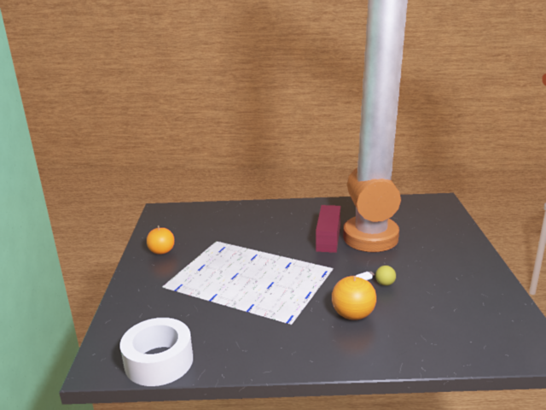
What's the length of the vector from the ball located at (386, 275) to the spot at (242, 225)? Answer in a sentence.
That's roughly 42.1 cm.

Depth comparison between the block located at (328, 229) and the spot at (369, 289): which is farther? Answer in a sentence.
The farther one is the block located at (328, 229).

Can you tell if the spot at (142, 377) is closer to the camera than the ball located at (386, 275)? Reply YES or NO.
YES

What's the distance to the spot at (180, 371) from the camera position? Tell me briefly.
Estimated at 90.7 cm.

